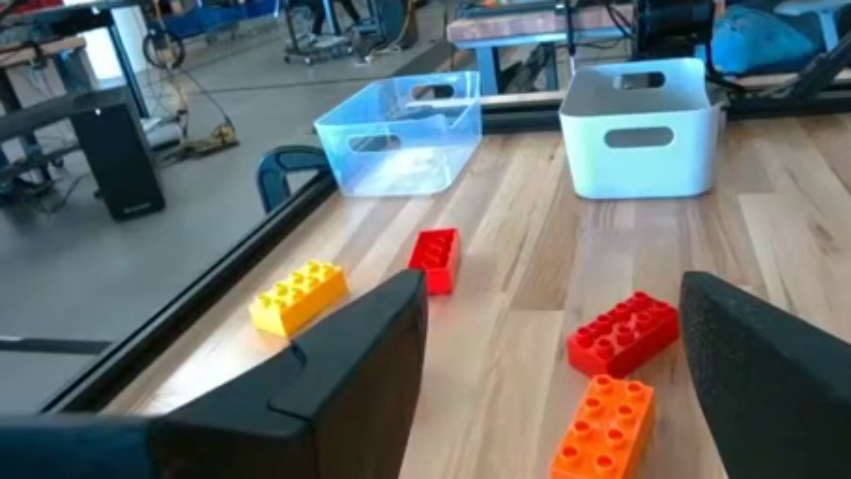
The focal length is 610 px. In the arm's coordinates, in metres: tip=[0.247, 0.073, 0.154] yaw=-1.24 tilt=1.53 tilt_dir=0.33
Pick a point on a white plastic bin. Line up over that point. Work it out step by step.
White plastic bin: pixel (640, 124)
Spot straight below the gripper: below the picture
Offset right in the picture ≈ 0.087 m
Offset up in the picture ≈ 0.397 m
Picture right, in the arm's axes = (cos(yaw), sin(yaw)) = (cos(-1.24), sin(-1.24)) = (0.325, -0.946)
Picture up, in the arm's axes = (-sin(yaw), cos(yaw)) = (0.946, 0.325)
Move = offset right × picture right + offset up × picture up = 0.087 × (0.325, -0.946) + 0.397 × (0.946, 0.325) = (0.404, 0.047) m
Goal = tip + move = (0.247, 0.073) + (0.404, 0.047) = (0.651, 0.120) m
Distance to move = √(0.404² + 0.047²) = 0.407 m
Lined up before the move (within 0.02 m)? 0.407 ≥ 0.02, so no
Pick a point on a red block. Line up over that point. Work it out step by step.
Red block: pixel (631, 332)
Spot straight below the gripper: below the picture
Offset right in the picture ≈ 0.037 m
Offset up in the picture ≈ 0.189 m
Picture right, in the arm's axes = (cos(yaw), sin(yaw)) = (cos(-1.24), sin(-1.24)) = (0.325, -0.946)
Picture up, in the arm's axes = (-sin(yaw), cos(yaw)) = (0.946, 0.325)
Move = offset right × picture right + offset up × picture up = 0.037 × (0.325, -0.946) + 0.189 × (0.946, 0.325) = (0.191, 0.026) m
Goal = tip + move = (0.247, 0.073) + (0.191, 0.026) = (0.438, 0.099) m
Distance to move = √(0.191² + 0.026²) = 0.193 m
Lined up before the move (within 0.02 m)? 0.193 ≥ 0.02, so no
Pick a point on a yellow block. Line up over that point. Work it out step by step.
Yellow block: pixel (303, 294)
Spot straight below the gripper: below the picture
Offset right in the picture ≈ -0.178 m
Offset up in the picture ≈ 0.276 m
Picture right, in the arm's axes = (cos(yaw), sin(yaw)) = (cos(-1.24), sin(-1.24)) = (0.325, -0.946)
Picture up, in the arm's axes = (-sin(yaw), cos(yaw)) = (0.946, 0.325)
Move = offset right × picture right + offset up × picture up = -0.178 × (0.325, -0.946) + 0.276 × (0.946, 0.325) = (0.203, 0.258) m
Goal = tip + move = (0.247, 0.073) + (0.203, 0.258) = (0.450, 0.331) m
Distance to move = √(0.203² + 0.258²) = 0.328 m
Lined up before the move (within 0.02 m)? 0.328 ≥ 0.02, so no
